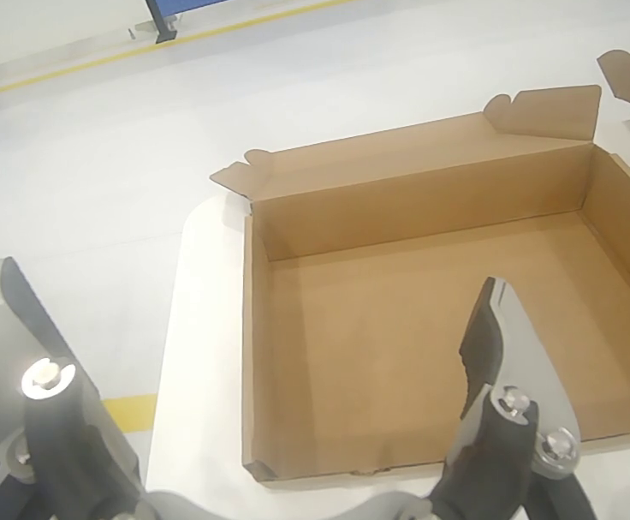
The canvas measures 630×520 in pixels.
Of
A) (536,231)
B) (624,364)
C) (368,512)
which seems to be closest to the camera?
(368,512)

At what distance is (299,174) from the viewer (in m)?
0.518

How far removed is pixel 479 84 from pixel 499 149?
167.8cm

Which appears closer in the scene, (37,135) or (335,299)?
(335,299)

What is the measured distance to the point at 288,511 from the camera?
0.273m

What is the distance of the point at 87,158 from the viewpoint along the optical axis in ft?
6.532

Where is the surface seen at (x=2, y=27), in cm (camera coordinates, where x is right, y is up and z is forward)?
(-223.7, 167.3, 267.5)

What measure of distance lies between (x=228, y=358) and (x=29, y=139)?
258.6cm

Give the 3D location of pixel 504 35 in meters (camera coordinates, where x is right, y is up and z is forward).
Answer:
(0.950, 1.123, 2.084)

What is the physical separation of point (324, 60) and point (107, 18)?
5.709 ft

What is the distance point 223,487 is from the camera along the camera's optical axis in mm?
285

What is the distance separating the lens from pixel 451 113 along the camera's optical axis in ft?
5.692

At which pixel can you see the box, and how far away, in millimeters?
[436,343], 335 millimeters

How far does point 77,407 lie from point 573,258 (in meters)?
0.399

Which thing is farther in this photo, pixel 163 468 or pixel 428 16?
pixel 428 16

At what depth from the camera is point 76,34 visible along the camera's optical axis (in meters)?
2.804

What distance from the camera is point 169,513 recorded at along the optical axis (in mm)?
64

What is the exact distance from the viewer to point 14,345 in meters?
0.080
